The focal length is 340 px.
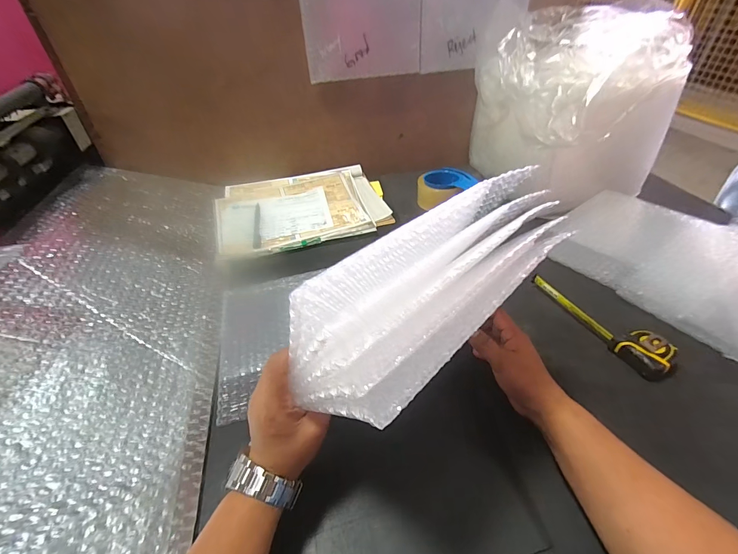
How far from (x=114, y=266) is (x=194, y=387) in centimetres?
26.0

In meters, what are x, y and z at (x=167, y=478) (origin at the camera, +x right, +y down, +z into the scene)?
(-0.206, 0.206, 0.351)

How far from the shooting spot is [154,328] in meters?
0.482

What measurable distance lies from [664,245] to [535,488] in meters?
0.443

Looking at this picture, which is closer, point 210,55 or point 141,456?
point 141,456

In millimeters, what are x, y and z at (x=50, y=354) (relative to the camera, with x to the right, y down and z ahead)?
(-382, 93, 413)

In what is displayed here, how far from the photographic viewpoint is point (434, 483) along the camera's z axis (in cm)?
36.2

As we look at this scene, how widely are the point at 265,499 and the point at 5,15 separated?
43.93 inches

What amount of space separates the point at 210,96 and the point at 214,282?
0.413 m

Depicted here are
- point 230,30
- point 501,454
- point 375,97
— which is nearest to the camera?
point 501,454

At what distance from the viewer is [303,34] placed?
2.294ft

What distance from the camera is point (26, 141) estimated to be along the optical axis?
0.584 meters

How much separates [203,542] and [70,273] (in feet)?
1.464

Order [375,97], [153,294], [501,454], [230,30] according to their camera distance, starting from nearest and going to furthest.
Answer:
[501,454] → [153,294] → [230,30] → [375,97]

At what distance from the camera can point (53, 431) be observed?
0.352m

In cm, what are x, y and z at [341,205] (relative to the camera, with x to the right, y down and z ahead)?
(-6.1, -15.8, 75.6)

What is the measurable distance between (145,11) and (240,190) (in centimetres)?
34.4

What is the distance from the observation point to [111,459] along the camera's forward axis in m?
0.348

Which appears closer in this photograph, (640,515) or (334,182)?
(640,515)

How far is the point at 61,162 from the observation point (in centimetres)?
70.8

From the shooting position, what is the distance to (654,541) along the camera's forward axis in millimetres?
263

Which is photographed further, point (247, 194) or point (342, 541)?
point (247, 194)

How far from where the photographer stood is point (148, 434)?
37.8 cm
